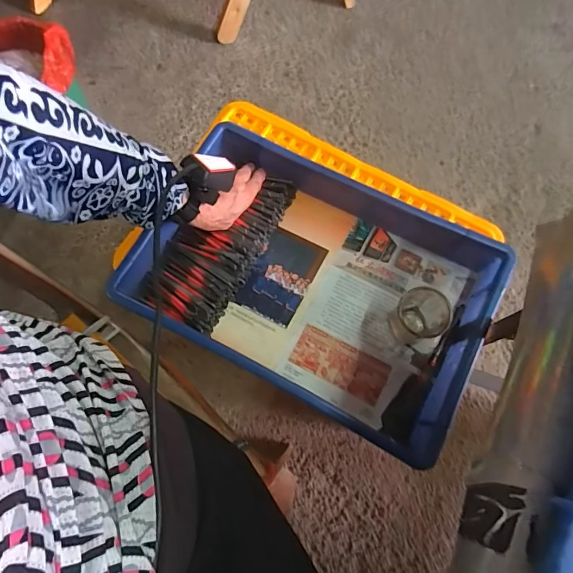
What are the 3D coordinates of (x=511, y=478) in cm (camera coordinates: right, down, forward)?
(13.5, 11.6, 25.1)

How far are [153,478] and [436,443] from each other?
1.040ft

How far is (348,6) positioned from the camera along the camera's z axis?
3.446 feet

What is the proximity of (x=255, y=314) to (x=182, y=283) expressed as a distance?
0.104 meters

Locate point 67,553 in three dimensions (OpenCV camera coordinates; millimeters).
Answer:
(-104, 127, 199)

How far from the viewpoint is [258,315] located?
563 mm

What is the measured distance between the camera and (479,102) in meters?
0.967

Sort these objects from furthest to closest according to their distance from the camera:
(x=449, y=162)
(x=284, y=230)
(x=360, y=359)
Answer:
(x=449, y=162) → (x=284, y=230) → (x=360, y=359)

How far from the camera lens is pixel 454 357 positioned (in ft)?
1.662

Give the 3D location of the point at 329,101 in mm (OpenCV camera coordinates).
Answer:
(100, -433, 980)

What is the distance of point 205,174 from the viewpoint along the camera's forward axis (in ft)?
1.366

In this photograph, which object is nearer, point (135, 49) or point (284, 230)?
point (284, 230)

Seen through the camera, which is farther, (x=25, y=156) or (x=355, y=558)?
(x=355, y=558)

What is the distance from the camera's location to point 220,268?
0.549m

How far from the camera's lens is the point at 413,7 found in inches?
41.35

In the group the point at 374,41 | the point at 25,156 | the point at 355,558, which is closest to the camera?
the point at 25,156

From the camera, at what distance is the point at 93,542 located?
208 millimetres

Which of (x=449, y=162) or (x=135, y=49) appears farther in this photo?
(x=135, y=49)

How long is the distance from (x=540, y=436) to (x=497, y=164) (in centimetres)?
81.3

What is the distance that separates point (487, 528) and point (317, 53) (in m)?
1.057

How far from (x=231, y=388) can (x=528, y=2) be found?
3.889ft

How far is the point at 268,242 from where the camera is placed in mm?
590

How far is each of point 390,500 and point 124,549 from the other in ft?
2.068
